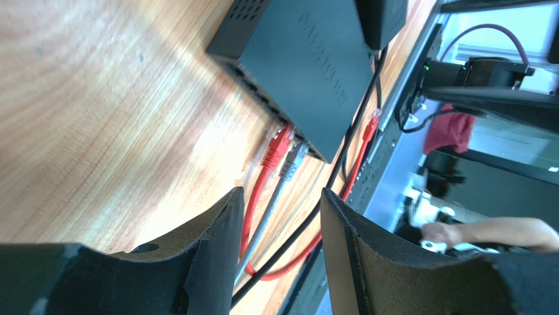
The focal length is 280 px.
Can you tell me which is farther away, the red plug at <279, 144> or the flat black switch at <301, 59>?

red plug

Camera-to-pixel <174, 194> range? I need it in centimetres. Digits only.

16.2

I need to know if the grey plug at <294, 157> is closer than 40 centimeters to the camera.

Yes.

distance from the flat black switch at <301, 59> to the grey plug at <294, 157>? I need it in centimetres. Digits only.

7.9

